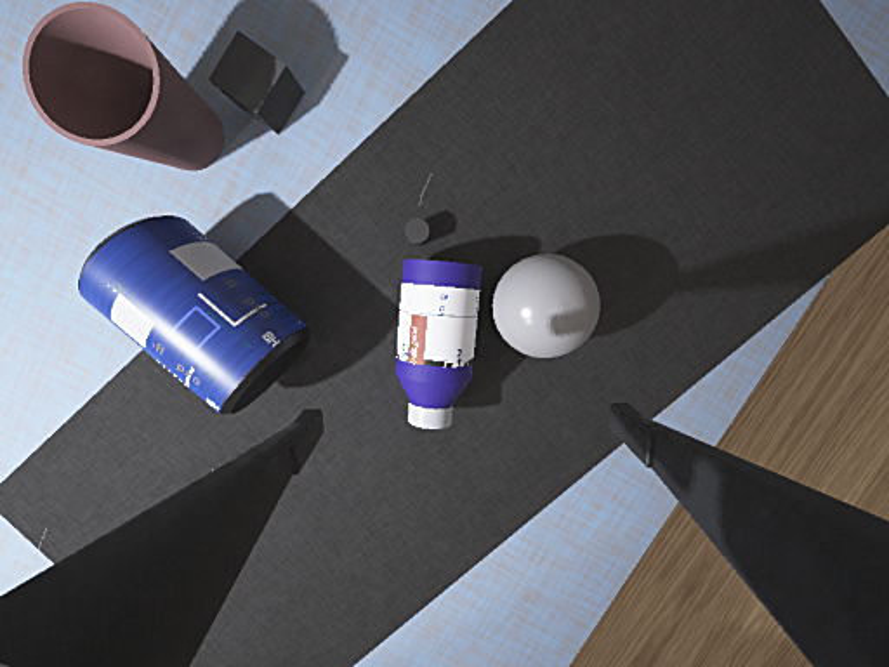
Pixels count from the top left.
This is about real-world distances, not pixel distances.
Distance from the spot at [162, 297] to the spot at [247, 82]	0.139 metres
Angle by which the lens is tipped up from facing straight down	6 deg
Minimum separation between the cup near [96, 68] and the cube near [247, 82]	0.011 metres
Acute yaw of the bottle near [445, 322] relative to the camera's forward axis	9 deg
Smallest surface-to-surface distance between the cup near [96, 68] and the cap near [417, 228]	0.136 metres
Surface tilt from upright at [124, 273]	83 deg
